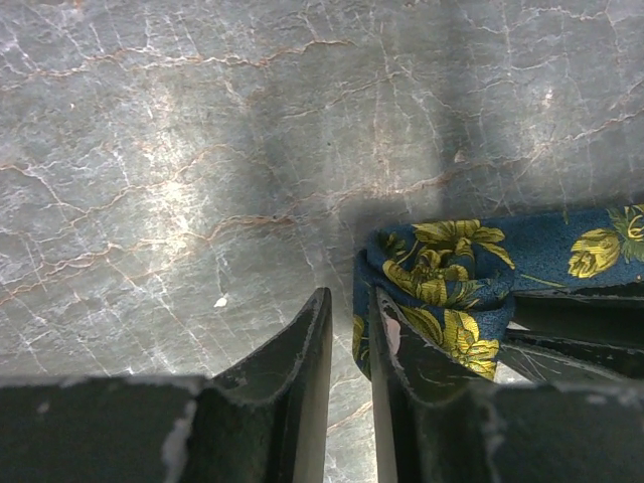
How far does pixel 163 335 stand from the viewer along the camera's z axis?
17.1cm

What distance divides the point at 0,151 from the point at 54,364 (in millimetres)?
79

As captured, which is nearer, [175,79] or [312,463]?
[312,463]

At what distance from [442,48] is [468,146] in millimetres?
36

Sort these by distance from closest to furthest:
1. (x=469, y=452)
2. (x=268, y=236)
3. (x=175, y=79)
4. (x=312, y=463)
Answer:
(x=469, y=452), (x=312, y=463), (x=175, y=79), (x=268, y=236)

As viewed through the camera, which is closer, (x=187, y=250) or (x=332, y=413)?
(x=187, y=250)

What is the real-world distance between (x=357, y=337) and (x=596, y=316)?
78mm

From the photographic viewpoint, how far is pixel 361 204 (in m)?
0.164

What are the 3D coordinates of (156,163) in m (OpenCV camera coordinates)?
(-0.055, -0.026, 0.150)

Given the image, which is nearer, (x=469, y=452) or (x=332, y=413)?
(x=469, y=452)

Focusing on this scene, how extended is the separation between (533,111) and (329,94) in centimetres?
7.9

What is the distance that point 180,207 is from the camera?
0.512ft

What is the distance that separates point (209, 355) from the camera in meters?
0.176

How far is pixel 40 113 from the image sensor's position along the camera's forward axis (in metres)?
0.141

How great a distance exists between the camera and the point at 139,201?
15.4 centimetres

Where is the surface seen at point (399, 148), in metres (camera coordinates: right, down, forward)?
(0.029, -0.034, 0.159)

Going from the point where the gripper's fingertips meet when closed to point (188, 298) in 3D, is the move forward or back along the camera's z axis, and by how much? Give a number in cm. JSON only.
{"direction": "forward", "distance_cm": 1.8}

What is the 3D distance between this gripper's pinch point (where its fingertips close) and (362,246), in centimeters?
2.8

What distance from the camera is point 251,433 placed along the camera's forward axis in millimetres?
47

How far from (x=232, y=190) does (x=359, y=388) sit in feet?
0.336

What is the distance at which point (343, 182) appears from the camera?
160 mm

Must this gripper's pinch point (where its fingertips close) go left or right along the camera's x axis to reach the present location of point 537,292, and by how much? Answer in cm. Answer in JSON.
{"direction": "right", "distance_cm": 6.5}

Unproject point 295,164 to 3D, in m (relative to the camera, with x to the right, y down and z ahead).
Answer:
(-0.009, -0.027, 0.156)

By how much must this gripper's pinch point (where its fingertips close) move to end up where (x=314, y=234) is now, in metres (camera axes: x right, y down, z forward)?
(-0.012, -0.022, 0.017)

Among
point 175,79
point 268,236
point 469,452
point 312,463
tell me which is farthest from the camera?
point 268,236

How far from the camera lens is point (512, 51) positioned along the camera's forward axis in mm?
152

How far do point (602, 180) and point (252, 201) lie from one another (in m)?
0.144
